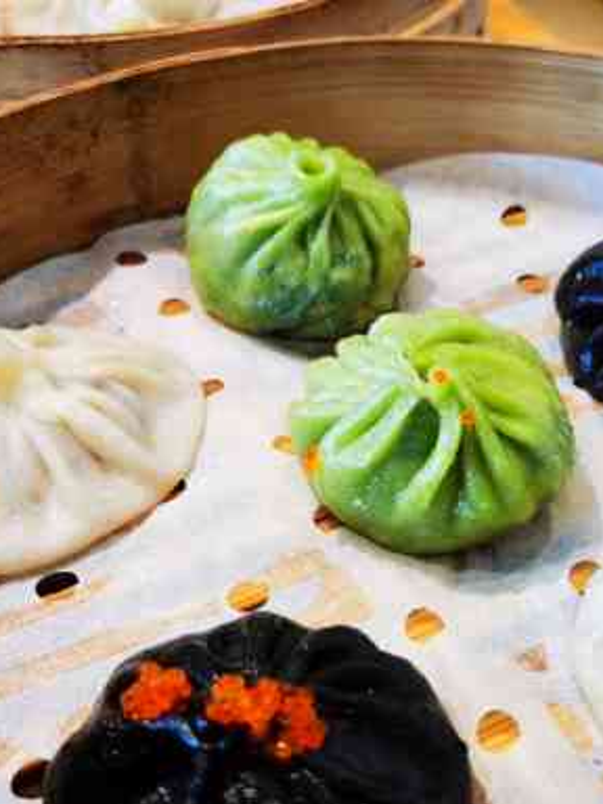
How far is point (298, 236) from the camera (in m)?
0.21
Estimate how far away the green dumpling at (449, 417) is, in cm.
19.1
